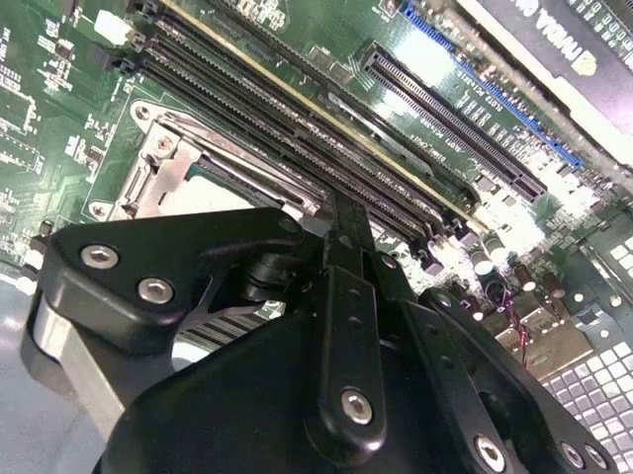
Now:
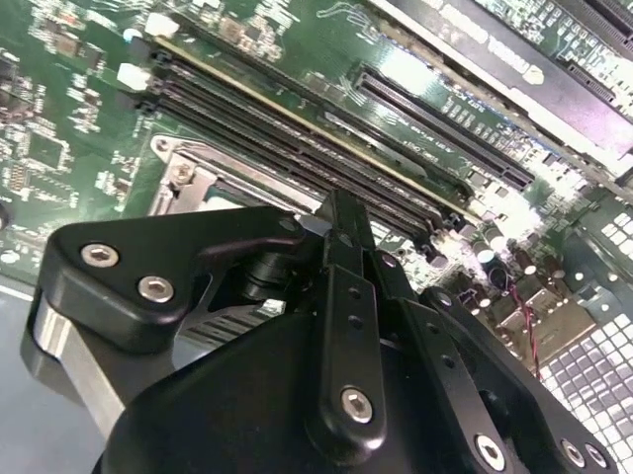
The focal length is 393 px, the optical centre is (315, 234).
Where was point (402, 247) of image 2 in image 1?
[396, 250]
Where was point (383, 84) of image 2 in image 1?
[395, 67]
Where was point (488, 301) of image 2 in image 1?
[480, 315]
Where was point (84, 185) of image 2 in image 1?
[51, 149]
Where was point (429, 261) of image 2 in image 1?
[425, 267]
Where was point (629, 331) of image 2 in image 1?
[629, 361]
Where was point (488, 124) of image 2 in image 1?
[503, 126]
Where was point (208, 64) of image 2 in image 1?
[199, 21]
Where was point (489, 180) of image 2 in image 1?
[497, 186]
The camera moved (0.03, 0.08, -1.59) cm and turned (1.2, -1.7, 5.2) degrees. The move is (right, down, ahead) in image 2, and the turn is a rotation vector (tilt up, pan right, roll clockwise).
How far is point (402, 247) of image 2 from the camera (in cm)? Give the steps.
Match in image 1: (396, 250)
Lens distortion: small
Corrected for the turn = (396, 250) rotated by (-1.2, 1.7, -5.2) degrees = (410, 250)
Shift in x = 410 - 402 = 8 px, too small to triangulate
Depth by eye ~ 20.4 cm
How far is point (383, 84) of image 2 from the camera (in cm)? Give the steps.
Match in image 1: (395, 67)
Lens distortion: small
Corrected for the turn = (395, 67) rotated by (-1.2, 1.7, -5.2) degrees = (391, 69)
Shift in y = 69 - 84 = -15 px
Pixels from centre = 69 - 234 = -165 px
Depth = (focal length * move down - pixels from centre * move ahead) / shift = (393 * 0.08 - (-165) * (-1.59)) / (-15) = (31.44 - 262.35) / (-15) = -230.91 / (-15) = 15.4 cm
